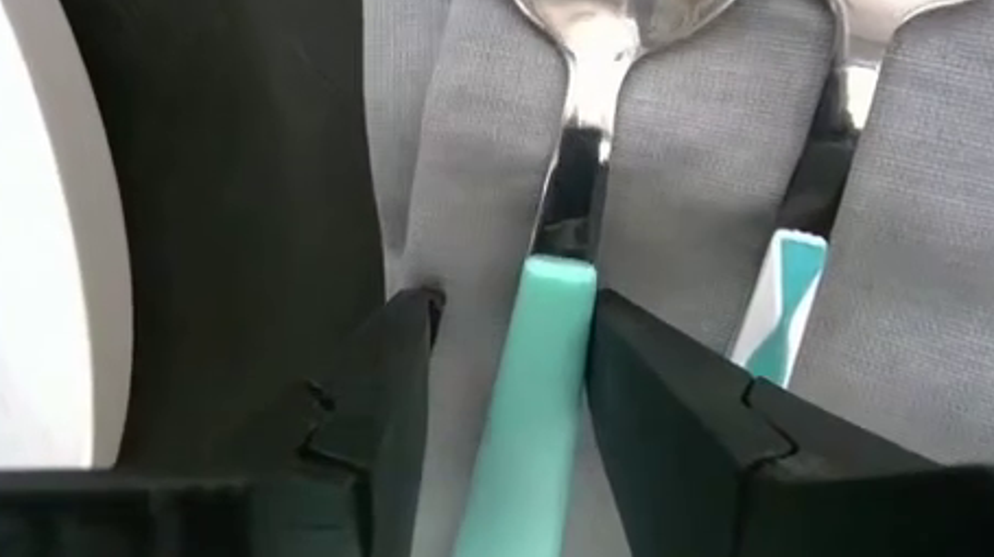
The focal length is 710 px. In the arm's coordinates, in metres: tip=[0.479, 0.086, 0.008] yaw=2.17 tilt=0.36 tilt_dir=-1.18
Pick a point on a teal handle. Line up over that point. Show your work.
Teal handle: pixel (523, 479)
Going straight down, the gripper lands at: (524, 332)
Error right in the image ≈ 0.004 m
Error up in the image ≈ -0.017 m
Image right, in the arm's axes = (cos(yaw), sin(yaw)) = (cos(2.17), sin(2.17)) = (-0.564, 0.826)
Image up, in the arm's axes = (-sin(yaw), cos(yaw)) = (-0.826, -0.564)
Move = error right × image right + error up × image up = 0.004 × (-0.564, 0.826) + (-0.017) × (-0.826, -0.564) = (0.012, 0.013) m
Target = tip + move = (0.479, 0.086) + (0.012, 0.013) = (0.491, 0.099) m
Length of the move = √(0.012² + 0.013²) = 0.018 m
Already lined up (within 0.02 m)? 0.018 < 0.02, so yes
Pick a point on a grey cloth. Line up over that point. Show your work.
Grey cloth: pixel (977, 352)
Going straight down, the gripper lands at: (524, 332)
Error right in the image ≈ 0.062 m
Error up in the image ≈ 0.004 m
Image right, in the arm's axes = (cos(yaw), sin(yaw)) = (cos(2.17), sin(2.17)) = (-0.564, 0.826)
Image up, in the arm's axes = (-sin(yaw), cos(yaw)) = (-0.826, -0.564)
Move = error right × image right + error up × image up = 0.062 × (-0.564, 0.826) + 0.004 × (-0.826, -0.564) = (-0.038, 0.049) m
Target = tip + move = (0.479, 0.086) + (-0.038, 0.049) = (0.441, 0.135) m
Length of the move = √((-0.038)² + 0.049²) = 0.062 m
Already lined up (within 0.02 m)? 0.062 ≥ 0.02, so no
